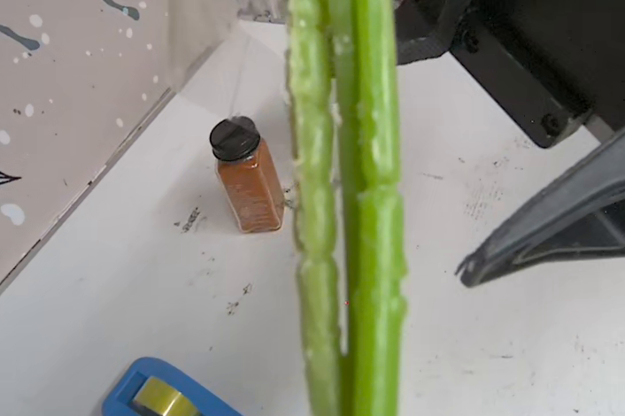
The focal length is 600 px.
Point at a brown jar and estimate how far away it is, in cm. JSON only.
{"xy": [241, 150], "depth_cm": 52.0}
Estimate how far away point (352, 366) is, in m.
0.067
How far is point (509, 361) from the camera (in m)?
0.453
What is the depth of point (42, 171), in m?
0.662
